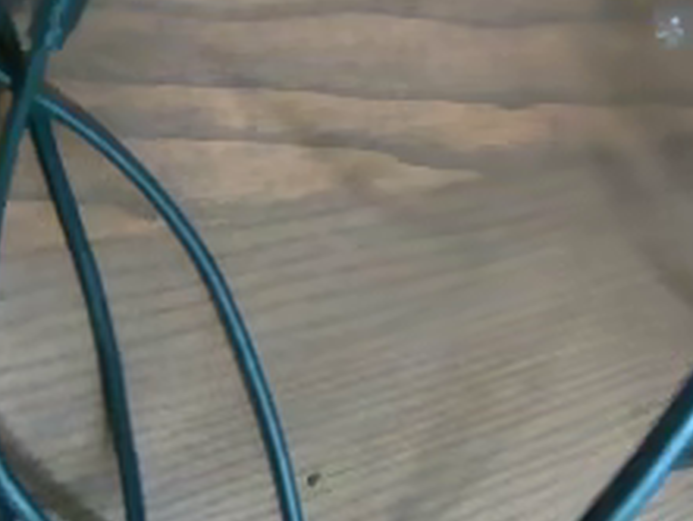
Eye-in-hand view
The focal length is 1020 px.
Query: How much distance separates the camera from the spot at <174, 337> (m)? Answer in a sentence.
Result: From where the picture was taken, the spot at <174, 337> is about 0.254 m away.
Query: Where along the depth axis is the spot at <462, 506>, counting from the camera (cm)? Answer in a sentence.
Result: Measured from the camera, the spot at <462, 506> is 29.8 cm away.
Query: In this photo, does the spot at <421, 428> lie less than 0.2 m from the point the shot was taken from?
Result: no
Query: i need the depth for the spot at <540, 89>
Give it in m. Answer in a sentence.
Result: The spot at <540, 89> sits 0.335 m from the camera.
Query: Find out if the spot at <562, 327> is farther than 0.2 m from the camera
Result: yes
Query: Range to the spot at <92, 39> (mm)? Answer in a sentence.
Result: The range from the camera to the spot at <92, 39> is 252 mm.
